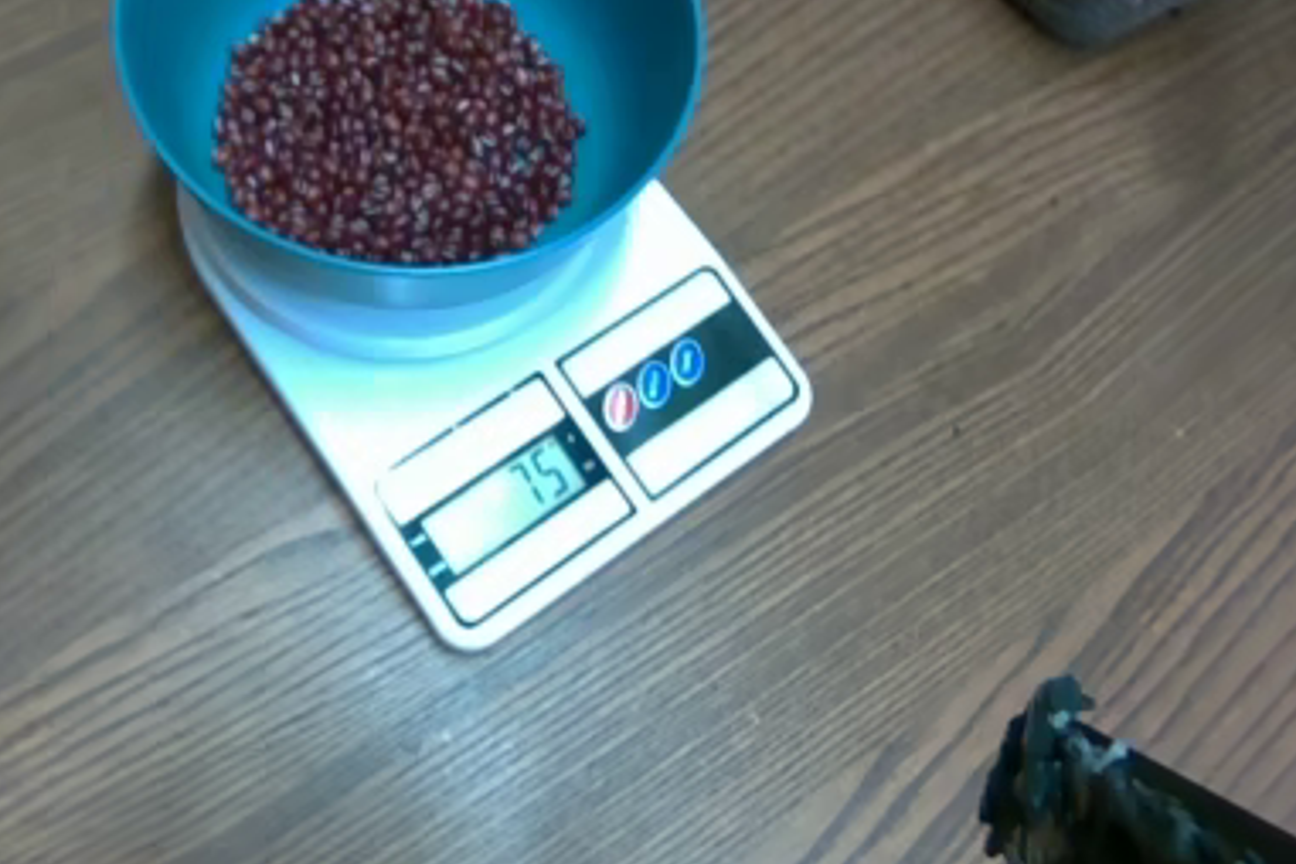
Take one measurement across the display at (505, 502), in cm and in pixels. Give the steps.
True size ≈ 5.0 cm
Edge pixels: (439, 547), (569, 460)
Size in pixels = √((569 − 439)² + (547 − 460)²) = 156 px
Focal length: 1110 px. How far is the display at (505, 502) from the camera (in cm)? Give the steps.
Distance = focal length × true size ÷ size in pixels = 1110 × 5.0 ÷ 156 = 35.6 cm
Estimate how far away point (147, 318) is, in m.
0.379
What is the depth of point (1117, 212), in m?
0.435
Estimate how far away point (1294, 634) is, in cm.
38.0
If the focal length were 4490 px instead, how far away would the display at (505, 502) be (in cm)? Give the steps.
Distance = focal length × true size ÷ size in pixels = 4490 × 5.0 ÷ 156 = 143.9 cm
